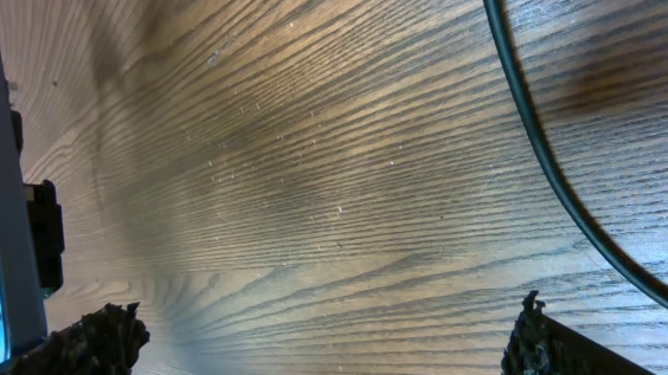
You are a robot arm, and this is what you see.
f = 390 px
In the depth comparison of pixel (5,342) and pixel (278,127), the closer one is pixel (5,342).
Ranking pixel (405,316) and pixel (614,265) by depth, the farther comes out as pixel (405,316).
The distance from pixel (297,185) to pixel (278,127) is 3 cm.
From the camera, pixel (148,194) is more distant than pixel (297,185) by 10 cm.
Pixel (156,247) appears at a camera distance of 34 cm.
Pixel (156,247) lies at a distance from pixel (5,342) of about 28 cm.
